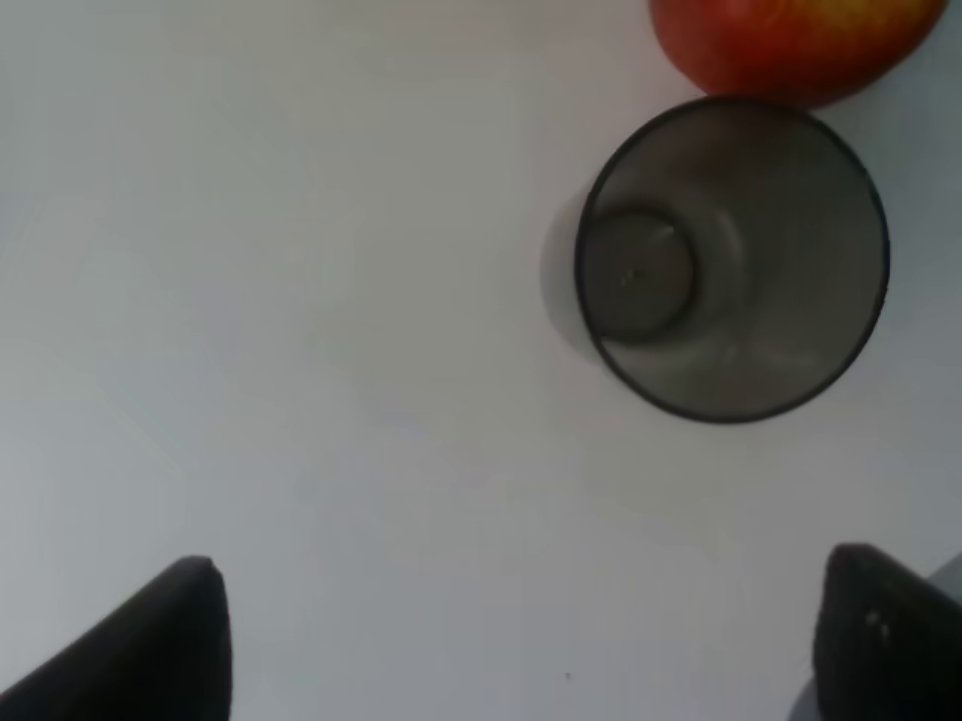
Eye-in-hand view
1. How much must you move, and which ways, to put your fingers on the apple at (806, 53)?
0.078 meters right, 0.057 meters up and 0.145 meters forward.
